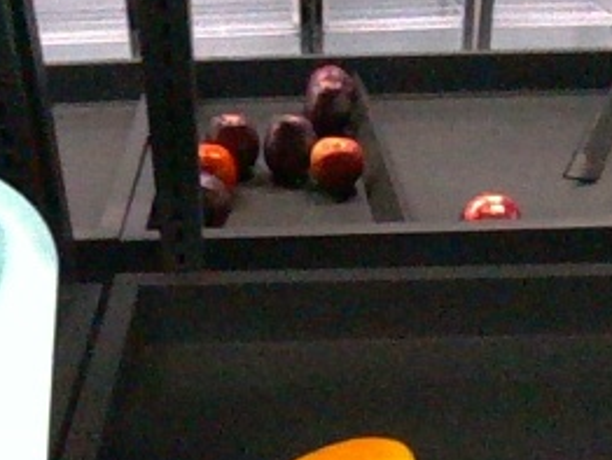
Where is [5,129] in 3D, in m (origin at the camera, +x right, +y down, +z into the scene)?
(-0.276, -0.091, 0.868)

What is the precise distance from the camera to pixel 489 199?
3.486 ft

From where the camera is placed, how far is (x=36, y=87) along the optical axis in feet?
2.845

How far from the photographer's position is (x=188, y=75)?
86.2 cm

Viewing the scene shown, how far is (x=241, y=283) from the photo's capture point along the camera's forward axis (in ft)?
2.892

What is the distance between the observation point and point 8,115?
86.3cm

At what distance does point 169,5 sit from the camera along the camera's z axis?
84.0cm

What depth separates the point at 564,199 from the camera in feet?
3.750

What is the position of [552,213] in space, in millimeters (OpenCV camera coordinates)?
(292, -18, 1115)

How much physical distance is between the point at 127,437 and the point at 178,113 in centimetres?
30.0

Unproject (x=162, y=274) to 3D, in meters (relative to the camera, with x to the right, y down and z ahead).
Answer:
(-0.139, 0.044, 0.902)

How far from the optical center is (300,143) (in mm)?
1184

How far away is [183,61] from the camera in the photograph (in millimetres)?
857
